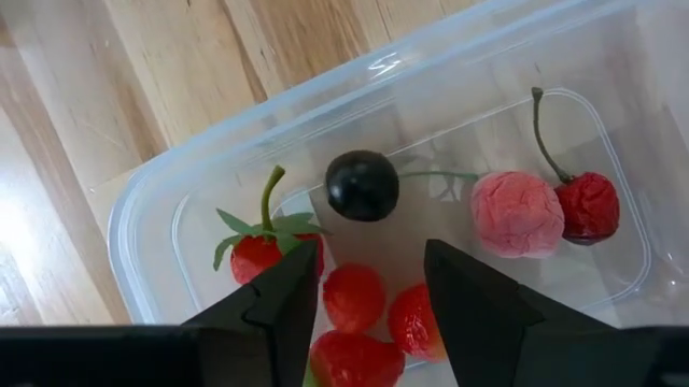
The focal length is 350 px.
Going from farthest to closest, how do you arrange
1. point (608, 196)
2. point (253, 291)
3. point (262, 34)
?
point (262, 34)
point (608, 196)
point (253, 291)

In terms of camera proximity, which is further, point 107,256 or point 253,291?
point 107,256

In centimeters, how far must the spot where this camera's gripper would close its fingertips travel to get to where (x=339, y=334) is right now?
3.8

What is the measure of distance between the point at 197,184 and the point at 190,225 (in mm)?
18

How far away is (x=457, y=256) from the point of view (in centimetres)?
9.2

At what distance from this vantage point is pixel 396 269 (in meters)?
0.14

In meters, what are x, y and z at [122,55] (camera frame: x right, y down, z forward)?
(-0.094, -0.059, 0.144)

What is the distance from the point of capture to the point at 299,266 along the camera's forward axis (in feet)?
0.28

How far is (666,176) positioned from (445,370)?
11.0 cm

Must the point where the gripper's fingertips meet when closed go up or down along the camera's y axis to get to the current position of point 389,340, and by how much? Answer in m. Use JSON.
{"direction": "down", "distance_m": 0.037}

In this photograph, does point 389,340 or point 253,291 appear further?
point 389,340

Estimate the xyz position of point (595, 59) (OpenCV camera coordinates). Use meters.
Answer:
(0.090, -0.050, 0.125)

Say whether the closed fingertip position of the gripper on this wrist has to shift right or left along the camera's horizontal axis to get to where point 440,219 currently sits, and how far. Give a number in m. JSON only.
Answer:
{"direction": "right", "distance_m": 0.026}

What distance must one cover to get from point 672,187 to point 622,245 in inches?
1.05

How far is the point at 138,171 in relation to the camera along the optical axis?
5.81 inches

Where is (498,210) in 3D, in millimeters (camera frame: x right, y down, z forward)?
(49, 4, 113)

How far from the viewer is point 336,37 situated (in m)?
0.14

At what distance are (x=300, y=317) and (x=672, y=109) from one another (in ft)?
0.48

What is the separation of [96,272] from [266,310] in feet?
0.44

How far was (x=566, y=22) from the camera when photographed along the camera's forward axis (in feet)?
0.41

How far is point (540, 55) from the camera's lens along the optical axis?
0.13m

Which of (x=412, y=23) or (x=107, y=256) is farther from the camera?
(x=107, y=256)

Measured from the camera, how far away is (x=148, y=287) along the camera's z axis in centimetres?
15.1

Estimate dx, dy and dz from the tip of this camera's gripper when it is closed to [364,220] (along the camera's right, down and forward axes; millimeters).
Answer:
(-4, -10, 18)

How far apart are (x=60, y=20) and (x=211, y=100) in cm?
7.4

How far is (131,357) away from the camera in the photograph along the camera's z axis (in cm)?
3.6

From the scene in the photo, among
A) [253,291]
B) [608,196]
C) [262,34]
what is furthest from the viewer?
[262,34]
